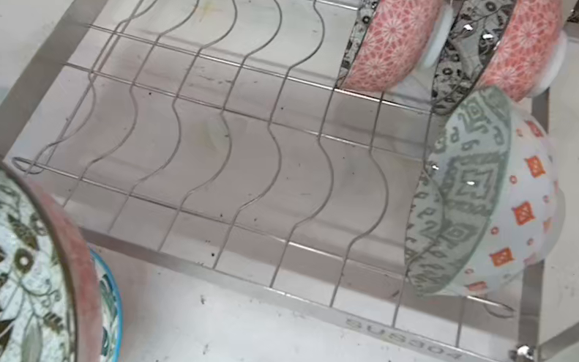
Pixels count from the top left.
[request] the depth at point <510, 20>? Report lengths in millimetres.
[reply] Roughly 281 mm.
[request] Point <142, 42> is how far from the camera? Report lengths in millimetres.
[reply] Point <142, 42> sits about 456 mm away.
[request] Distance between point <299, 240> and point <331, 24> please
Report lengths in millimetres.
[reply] About 203 mm.
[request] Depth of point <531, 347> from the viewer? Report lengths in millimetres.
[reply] Its depth is about 267 mm.
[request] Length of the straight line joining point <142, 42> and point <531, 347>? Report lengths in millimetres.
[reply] Close to 386 mm.
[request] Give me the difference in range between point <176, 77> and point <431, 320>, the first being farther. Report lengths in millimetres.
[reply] Just about 97 mm.
